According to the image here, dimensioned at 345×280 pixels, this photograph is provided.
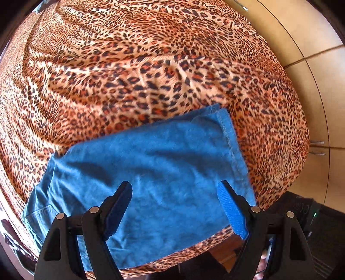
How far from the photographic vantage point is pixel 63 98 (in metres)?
0.186

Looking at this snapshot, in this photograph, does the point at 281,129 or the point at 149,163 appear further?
the point at 281,129

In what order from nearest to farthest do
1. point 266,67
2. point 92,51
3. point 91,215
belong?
point 91,215, point 92,51, point 266,67

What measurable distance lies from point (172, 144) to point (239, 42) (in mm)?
363

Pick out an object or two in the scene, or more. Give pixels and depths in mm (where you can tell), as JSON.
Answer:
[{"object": "leopard-print bed cover", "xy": [138, 71]}, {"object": "blue denim pants", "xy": [155, 170], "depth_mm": 196}]

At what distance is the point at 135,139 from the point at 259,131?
275 millimetres

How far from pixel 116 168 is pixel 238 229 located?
181 millimetres

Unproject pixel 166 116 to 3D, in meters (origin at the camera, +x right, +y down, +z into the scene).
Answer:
(-0.013, -0.049, 0.223)

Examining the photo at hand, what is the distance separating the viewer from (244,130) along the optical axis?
260 millimetres

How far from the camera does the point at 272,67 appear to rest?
0.920 feet

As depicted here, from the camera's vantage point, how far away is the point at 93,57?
19.8cm

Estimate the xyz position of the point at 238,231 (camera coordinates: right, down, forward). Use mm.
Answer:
(42, 55, 65)

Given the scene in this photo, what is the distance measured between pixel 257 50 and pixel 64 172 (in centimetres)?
58.4

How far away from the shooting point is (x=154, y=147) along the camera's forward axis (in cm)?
19.9

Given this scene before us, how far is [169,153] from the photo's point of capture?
0.659ft

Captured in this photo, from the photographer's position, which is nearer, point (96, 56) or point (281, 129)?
point (96, 56)

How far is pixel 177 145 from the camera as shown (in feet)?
0.671

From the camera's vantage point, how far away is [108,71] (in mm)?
204
